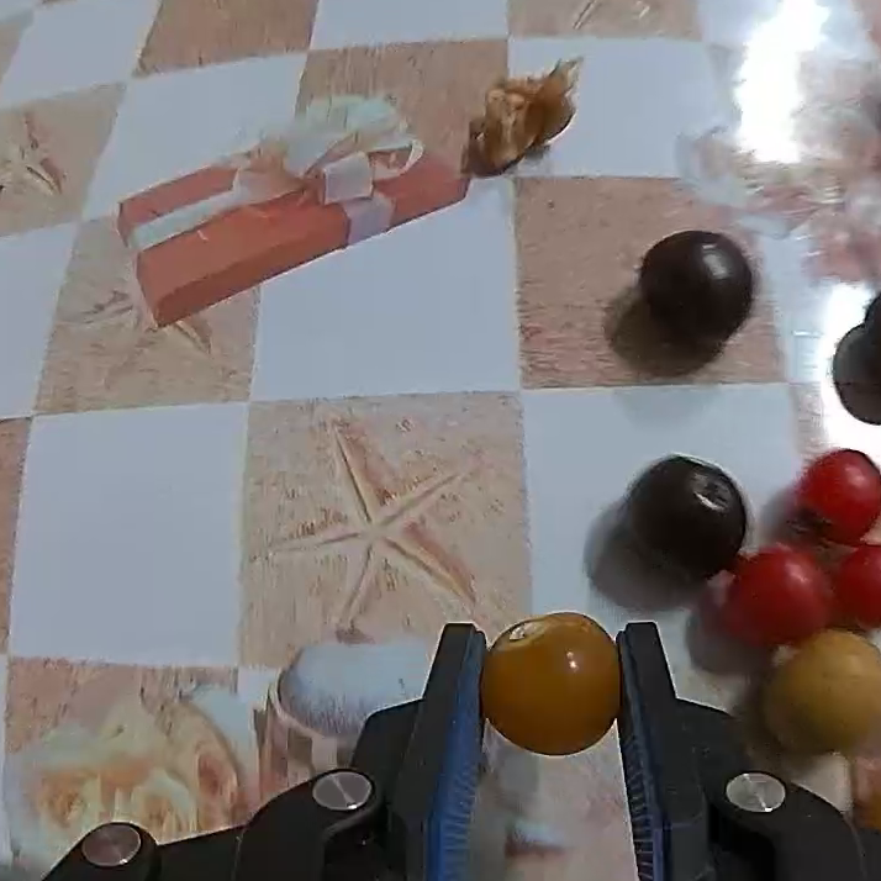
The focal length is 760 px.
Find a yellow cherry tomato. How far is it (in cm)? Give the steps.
Position in the image: (552, 685)
Edge pixels: (550, 613), (550, 756)
Span in pixels = 756 - 613 = 143 px
Real span ≈ 2.2 cm
Distance from the camera = focal length · real span / span in pixels = 760 · 2.2 / 143 = 11.7 cm
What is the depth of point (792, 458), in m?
0.179
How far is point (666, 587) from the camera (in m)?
0.167
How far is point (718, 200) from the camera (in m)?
0.204
